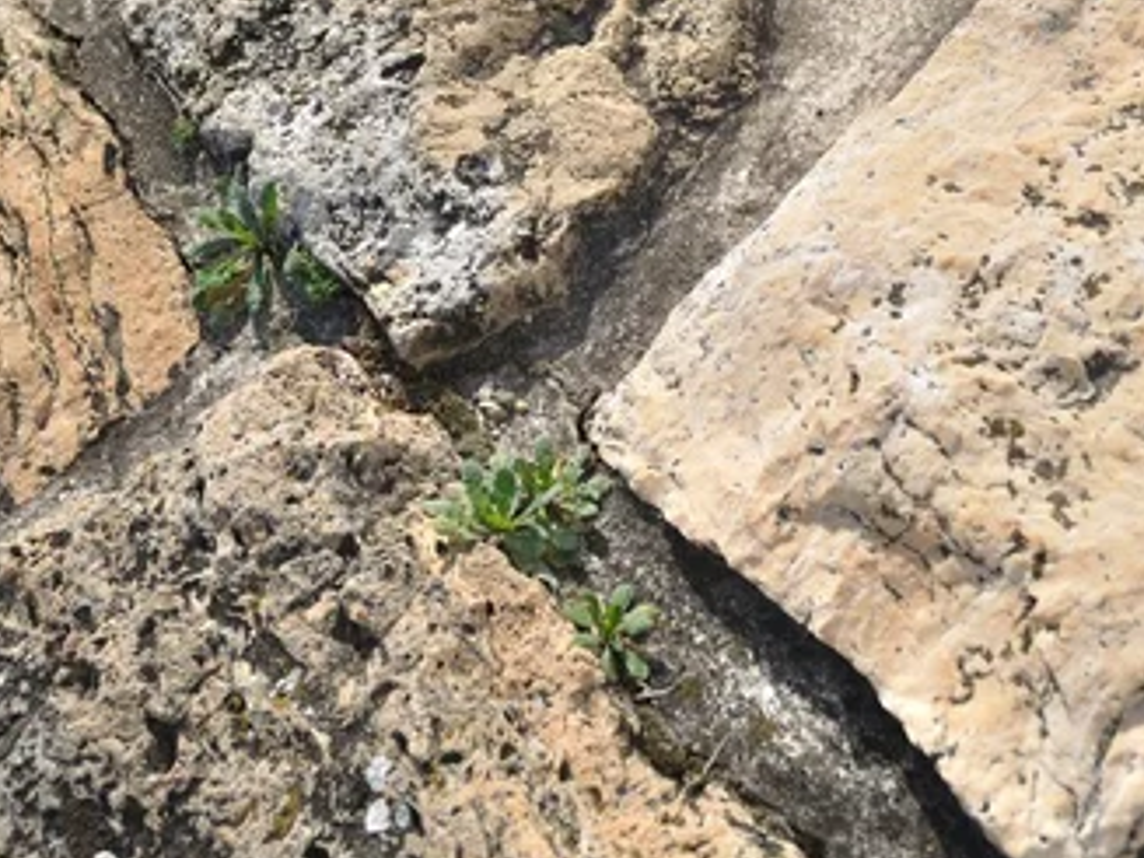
Estimate the true distance between the paving stone near 456,19 and the small green plant near 523,509. Answer in centimeters.
=> 22.2 centimetres
Estimate depth: the paving stone near 456,19. Answer in centimeters.
=> 105.6 centimetres
So how far away from us is the small green plant near 523,509 in this picture? Answer in centimeters.
=> 92.4 centimetres
I'd like the distance from the camera to the point at 963,779. Answer in centimeters.
=> 82.7 centimetres
how far away is the point at 344,523 from the camera in this shot
Answer in centimeters.
=> 93.3 centimetres
is the point at 781,29 more distant from the lens than the point at 970,527
=> yes
